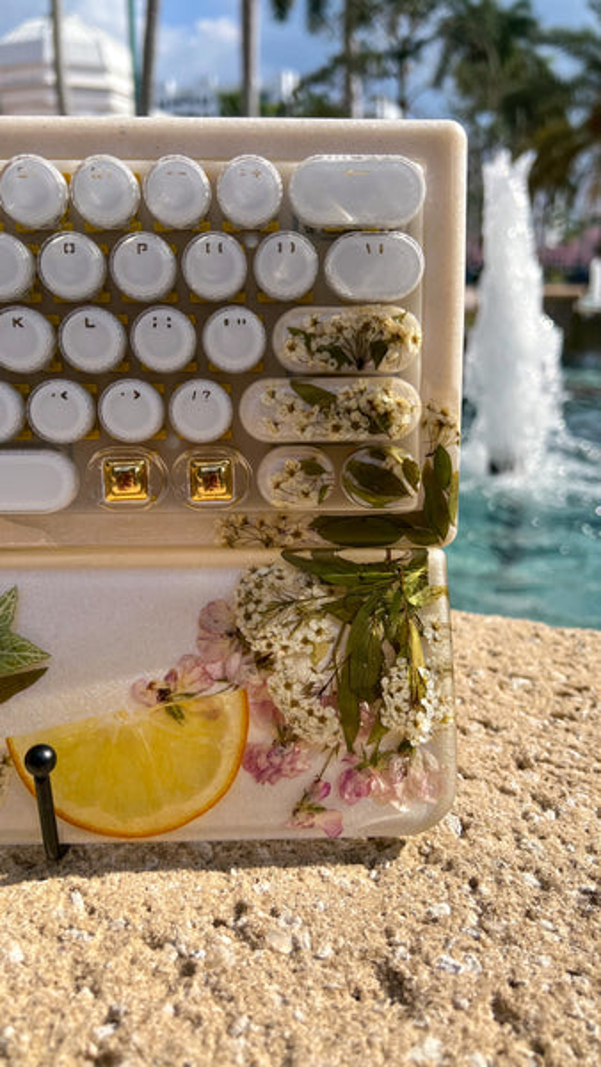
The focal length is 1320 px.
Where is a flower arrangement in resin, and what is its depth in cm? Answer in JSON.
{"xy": [328, 683], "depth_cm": 36.1}
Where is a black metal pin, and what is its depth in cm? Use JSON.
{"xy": [45, 799], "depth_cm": 34.8}
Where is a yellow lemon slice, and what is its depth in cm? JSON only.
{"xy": [143, 763], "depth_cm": 36.1}
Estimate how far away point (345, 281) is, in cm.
34.1
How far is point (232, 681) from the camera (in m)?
0.363
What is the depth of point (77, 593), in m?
0.362
